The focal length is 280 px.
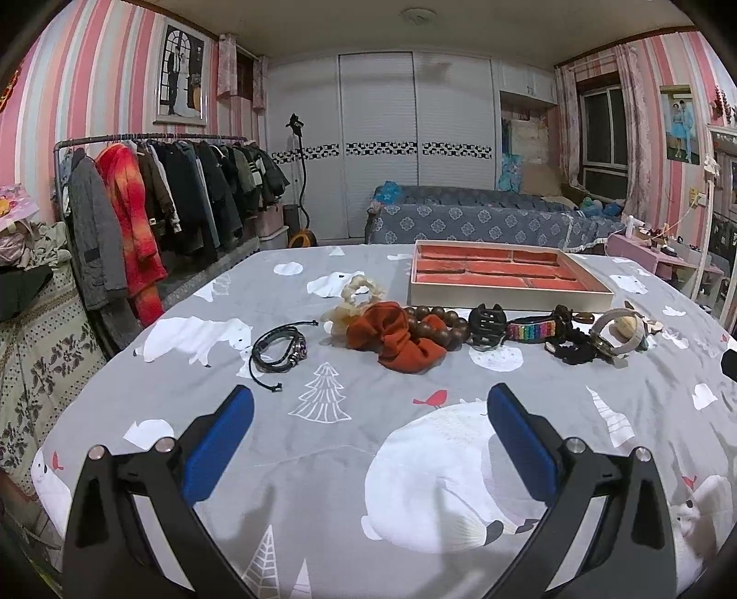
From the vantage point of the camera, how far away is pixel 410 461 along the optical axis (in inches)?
6.94

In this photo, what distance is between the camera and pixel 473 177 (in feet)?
10.36

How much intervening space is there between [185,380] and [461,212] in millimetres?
1567

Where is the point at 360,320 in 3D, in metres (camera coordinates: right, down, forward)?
(-0.008, 0.018, 0.289)

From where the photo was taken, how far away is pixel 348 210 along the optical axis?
11.390 feet

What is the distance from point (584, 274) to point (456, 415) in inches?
15.99

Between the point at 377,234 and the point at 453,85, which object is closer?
the point at 377,234

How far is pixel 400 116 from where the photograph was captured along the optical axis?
2.91m

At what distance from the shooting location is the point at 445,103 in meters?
2.77

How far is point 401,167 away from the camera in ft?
10.51

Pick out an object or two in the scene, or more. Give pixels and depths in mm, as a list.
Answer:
- grey bedspread (350, 443): 194 mm

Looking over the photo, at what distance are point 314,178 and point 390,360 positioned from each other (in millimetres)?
3527

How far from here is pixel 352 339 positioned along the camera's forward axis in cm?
30.1

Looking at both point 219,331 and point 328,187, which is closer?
point 219,331

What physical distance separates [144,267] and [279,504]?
1.26 meters

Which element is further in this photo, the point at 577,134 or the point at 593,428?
the point at 577,134

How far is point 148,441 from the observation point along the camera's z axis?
0.17 metres

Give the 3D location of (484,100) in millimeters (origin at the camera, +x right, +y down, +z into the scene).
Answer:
(1454, -2524, 2669)
